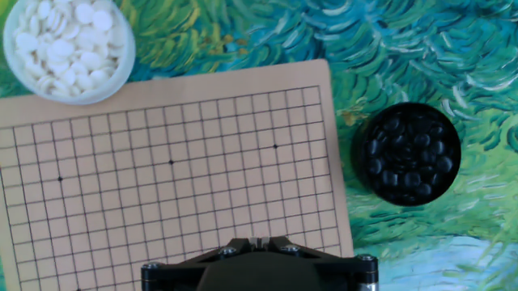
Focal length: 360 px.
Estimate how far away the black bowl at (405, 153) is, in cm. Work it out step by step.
Real span ≈ 13.5 cm
Edge pixels: (364, 185), (453, 124)
Apparent span = √((453 − 364)² + (185 − 124)²) = 108 px
Depth = focal length × real span / apparent span = 360 × 13.5 / 108 = 45.0 cm
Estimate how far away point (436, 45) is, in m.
0.504
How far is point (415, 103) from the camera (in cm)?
45.6
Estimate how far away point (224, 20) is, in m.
0.473
